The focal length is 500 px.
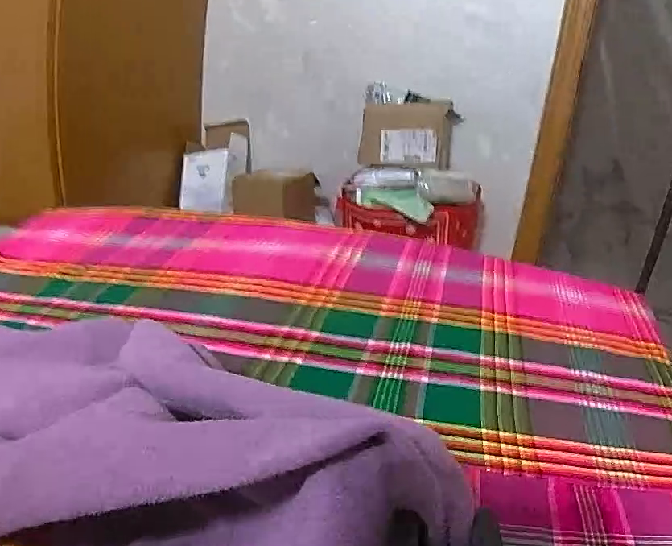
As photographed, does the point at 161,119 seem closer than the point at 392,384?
No

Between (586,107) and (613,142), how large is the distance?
0.441 feet

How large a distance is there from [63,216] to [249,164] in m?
0.880

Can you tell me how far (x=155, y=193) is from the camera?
131.3 centimetres

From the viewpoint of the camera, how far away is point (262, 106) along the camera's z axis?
1353mm

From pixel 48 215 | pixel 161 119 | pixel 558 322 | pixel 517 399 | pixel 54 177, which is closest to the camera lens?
pixel 517 399

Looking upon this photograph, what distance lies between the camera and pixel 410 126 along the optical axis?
1111mm

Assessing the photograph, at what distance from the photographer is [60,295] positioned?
1.328 ft

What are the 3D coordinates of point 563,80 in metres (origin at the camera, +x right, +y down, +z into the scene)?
(0.504, -0.491, 1.039)

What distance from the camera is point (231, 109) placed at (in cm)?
138.8

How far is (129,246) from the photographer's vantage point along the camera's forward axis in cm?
49.1

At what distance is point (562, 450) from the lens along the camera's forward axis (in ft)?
0.797

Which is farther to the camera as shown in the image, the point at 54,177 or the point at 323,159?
the point at 323,159

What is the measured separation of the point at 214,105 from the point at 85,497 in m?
1.433

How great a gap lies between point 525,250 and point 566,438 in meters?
1.068

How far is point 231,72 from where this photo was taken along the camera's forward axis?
1.344 m

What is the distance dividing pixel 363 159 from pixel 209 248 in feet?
2.476

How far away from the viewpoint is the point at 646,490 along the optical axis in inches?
8.30

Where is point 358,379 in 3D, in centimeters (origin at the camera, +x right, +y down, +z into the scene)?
(1.4, 6.5, 30.0)

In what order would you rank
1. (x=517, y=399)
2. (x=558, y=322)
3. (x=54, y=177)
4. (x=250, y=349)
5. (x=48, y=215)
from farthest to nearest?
(x=54, y=177)
(x=48, y=215)
(x=558, y=322)
(x=250, y=349)
(x=517, y=399)

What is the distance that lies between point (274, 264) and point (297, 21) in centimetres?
103.6

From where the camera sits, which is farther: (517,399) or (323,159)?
(323,159)

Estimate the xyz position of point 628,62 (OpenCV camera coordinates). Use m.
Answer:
(0.780, -0.669, 1.166)
